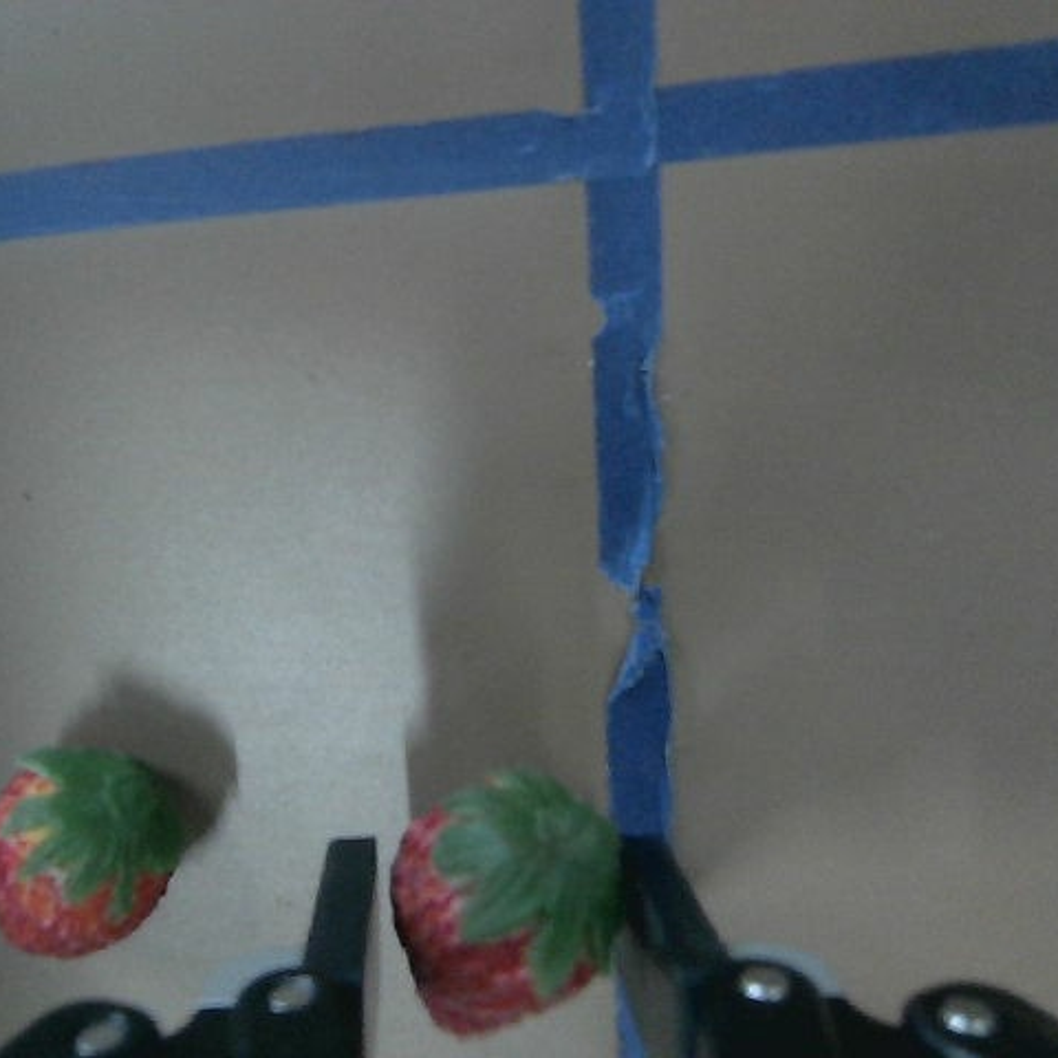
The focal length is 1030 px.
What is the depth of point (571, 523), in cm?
15.0
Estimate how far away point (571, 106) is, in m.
0.138
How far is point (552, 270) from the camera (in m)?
0.143
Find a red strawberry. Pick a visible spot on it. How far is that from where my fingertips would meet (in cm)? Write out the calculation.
Where the fingertips would meet: pixel (495, 901), depth ~ 16.0 cm
Red strawberry: pixel (505, 880), depth ~ 13.2 cm
Forward = object depth - fingertip depth = 13.2 - 16.0 = -2.8 cm
Right of the fingertips ~ -0.1 cm
Down from the fingertips ~ -1.3 cm
Straight-line distance = sqrt(forward**2 + right**2 + down**2) = sqrt((-2.8)**2 + (-0.1)**2 + (-1.3)**2) = 3.1 cm
